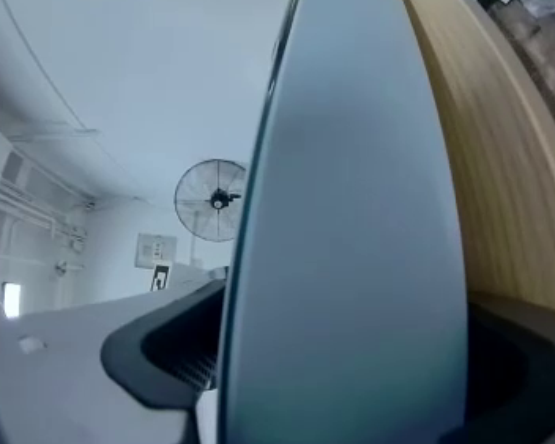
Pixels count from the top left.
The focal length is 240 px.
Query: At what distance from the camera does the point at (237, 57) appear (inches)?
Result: Close to 36.8 in.
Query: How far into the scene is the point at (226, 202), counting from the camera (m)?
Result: Estimated at 2.401 m.
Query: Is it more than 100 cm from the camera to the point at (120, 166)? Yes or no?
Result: Yes.
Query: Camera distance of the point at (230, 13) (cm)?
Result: 70.7 cm from the camera.
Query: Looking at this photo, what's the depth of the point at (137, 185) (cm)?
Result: It's roughly 278.1 cm from the lens.
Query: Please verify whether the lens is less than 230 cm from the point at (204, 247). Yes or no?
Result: No.
